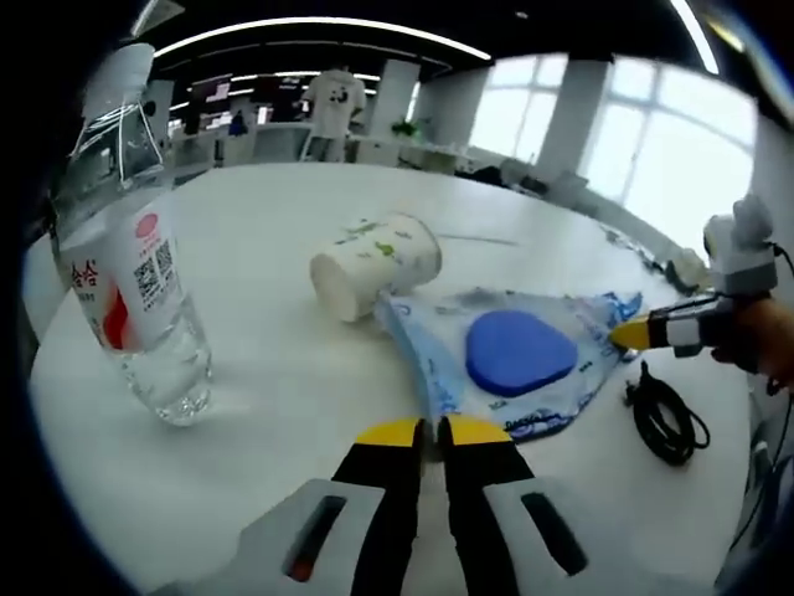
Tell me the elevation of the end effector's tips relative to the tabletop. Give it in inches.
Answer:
0.7 inches
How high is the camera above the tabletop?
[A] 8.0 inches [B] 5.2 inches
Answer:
B
